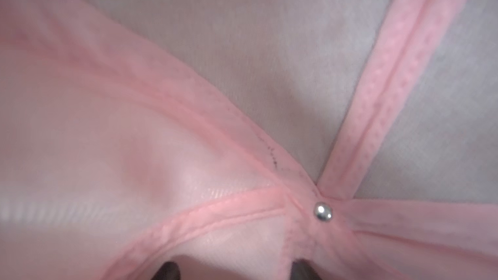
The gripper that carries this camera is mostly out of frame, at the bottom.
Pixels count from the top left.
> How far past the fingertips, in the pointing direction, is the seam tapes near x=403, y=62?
1.3 centimeters.
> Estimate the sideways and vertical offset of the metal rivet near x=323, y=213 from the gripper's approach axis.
4.3 centimeters to the right, 2.0 centimeters up.
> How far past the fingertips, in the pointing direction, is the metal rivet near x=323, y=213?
1.3 centimeters.
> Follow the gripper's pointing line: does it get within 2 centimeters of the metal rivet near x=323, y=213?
Nope.
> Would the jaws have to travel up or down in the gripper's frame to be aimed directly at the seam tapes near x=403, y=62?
Up.
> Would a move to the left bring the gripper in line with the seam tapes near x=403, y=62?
Nope.
